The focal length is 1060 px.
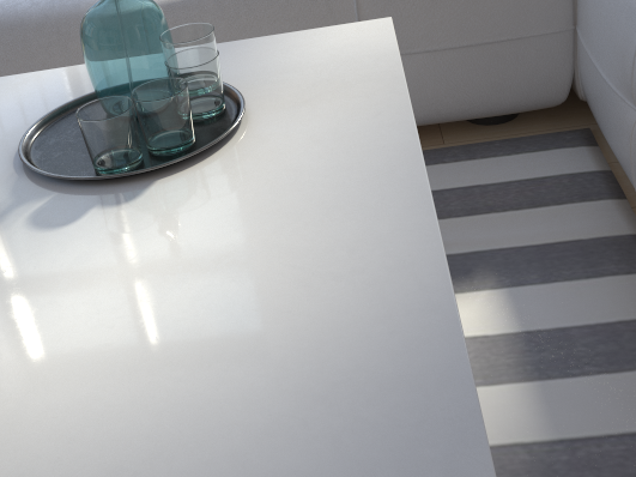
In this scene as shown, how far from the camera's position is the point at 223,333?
105 cm

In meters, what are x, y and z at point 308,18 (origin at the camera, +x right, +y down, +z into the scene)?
(-0.02, -0.44, 2.14)

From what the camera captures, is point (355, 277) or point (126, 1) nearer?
point (355, 277)

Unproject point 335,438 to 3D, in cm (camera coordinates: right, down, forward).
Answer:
(1, 17, 89)

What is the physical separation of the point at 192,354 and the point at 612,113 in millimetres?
1155

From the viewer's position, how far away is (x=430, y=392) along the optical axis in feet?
3.05

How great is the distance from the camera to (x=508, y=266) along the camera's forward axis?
1867 mm

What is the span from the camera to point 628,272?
1808 millimetres

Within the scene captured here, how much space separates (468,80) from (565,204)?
1.16ft

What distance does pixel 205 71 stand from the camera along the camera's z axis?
4.80 ft

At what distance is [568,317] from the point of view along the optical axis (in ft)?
5.65

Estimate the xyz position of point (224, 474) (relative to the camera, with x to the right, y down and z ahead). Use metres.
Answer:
(-0.08, 0.19, 0.87)

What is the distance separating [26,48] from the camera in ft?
7.08

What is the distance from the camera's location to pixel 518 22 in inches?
84.6

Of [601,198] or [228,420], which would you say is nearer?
[228,420]

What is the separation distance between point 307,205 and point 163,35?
40 centimetres

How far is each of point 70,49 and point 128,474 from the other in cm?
145

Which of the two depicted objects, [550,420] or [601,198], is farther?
[601,198]

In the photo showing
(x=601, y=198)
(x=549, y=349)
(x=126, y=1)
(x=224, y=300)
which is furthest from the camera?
(x=601, y=198)

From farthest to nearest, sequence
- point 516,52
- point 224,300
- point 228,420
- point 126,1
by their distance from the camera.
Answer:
point 516,52 → point 126,1 → point 224,300 → point 228,420

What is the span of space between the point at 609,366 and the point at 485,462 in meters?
0.81

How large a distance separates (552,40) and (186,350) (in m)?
1.38

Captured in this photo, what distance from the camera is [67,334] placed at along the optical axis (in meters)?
1.08
